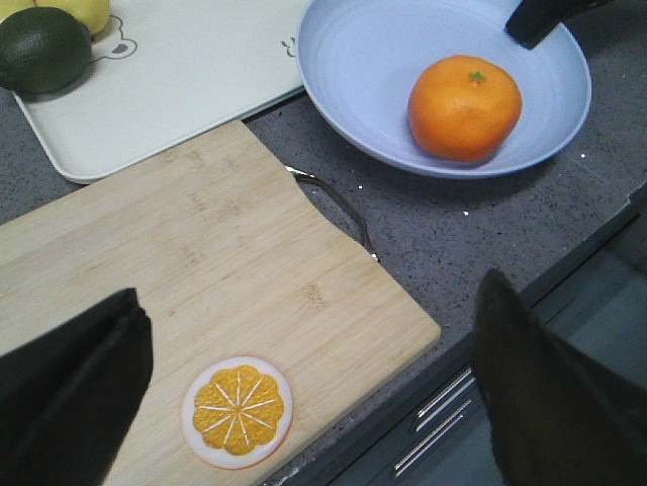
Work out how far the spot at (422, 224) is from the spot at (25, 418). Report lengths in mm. 313 mm
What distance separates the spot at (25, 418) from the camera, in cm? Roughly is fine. 7 cm
